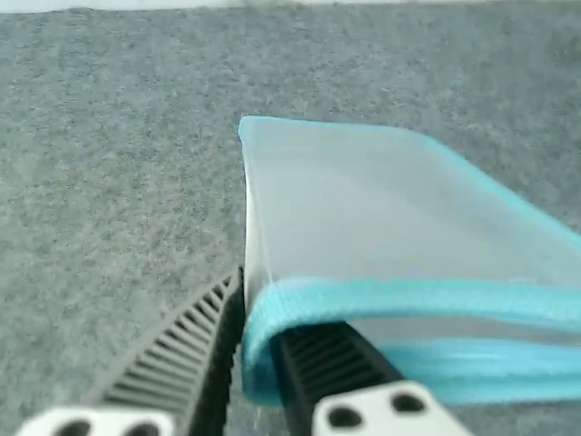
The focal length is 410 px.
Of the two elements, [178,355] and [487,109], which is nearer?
[178,355]

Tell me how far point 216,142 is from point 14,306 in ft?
0.499

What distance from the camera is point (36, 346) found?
206 mm

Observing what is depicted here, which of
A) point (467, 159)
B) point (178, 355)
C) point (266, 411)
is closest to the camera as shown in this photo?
point (178, 355)

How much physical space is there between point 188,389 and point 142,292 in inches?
6.10

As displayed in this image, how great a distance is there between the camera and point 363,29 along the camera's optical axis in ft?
1.155

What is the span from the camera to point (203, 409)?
3.16 inches

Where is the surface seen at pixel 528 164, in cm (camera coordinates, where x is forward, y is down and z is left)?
(27.8, -3.7, -16.1)

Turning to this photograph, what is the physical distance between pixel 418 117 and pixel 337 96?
2.43 inches

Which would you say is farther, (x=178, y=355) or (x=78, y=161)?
(x=78, y=161)

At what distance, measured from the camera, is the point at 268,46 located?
0.337 meters

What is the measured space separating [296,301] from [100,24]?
1.130 ft

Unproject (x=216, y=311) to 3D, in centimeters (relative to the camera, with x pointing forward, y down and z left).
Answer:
(10.6, 2.4, 1.9)

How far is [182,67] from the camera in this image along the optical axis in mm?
321

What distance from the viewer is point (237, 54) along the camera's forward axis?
0.331 m

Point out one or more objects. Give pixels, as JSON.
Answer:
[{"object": "pouch", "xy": [381, 219]}]

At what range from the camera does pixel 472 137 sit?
29.0 centimetres

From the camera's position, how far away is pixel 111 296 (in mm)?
222
